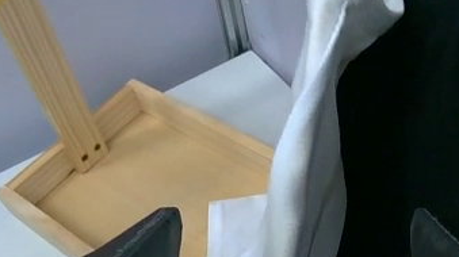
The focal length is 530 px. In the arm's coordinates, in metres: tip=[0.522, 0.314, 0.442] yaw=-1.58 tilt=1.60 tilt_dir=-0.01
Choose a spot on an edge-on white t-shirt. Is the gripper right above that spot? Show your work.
Edge-on white t-shirt: at (309, 173)
Spot straight below the gripper: (295, 232)
Error right in the image ~ 0.004 m
Error up in the image ~ 0.020 m
Image right, in the arm's axes = (cos(yaw), sin(yaw)) = (cos(-1.58), sin(-1.58)) = (-0.009, -1.000)
Image up, in the arm's axes = (-sin(yaw), cos(yaw)) = (1.000, -0.009)
Move = error right * image right + error up * image up = 0.004 * (-0.009, -1.000) + 0.020 * (1.000, -0.009) = (0.020, -0.004) m
Goal = tip + move = (0.522, 0.314) + (0.020, -0.004) = (0.542, 0.310) m
Distance to move = sqrt(0.020**2 + (-0.004)**2) = 0.02040 m
Lined up (within 0.02 m)? 0.02040 >= 0.02, so no
